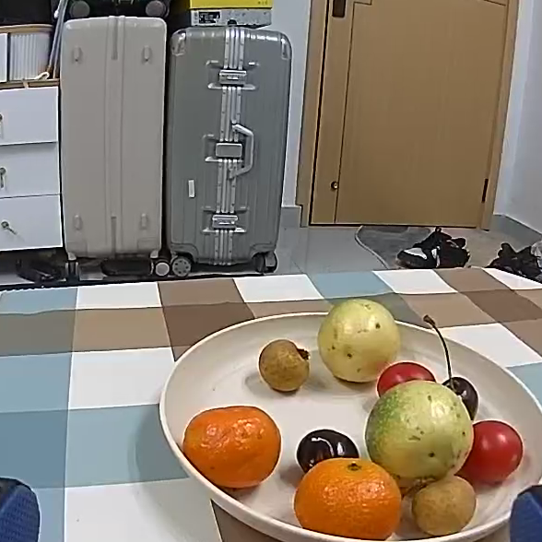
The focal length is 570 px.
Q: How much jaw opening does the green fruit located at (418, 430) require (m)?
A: 0.060 m
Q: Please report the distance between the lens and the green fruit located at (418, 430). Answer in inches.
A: 11.6 in
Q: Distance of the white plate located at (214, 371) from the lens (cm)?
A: 41.3 cm
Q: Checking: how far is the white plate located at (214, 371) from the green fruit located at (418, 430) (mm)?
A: 171 mm
